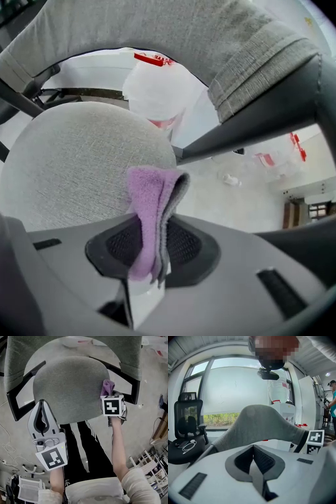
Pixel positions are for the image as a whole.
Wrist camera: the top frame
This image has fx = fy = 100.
real distance the white bag at pixel (x=153, y=91) to the seat at pixel (x=79, y=165) ... 34 cm
farther item, the cloth at pixel (x=153, y=200) vs the seat at pixel (x=79, y=165) ... the seat
deeper object, the spot at (x=182, y=151) vs the white bag at pixel (x=153, y=91) ... the white bag at pixel (x=153, y=91)
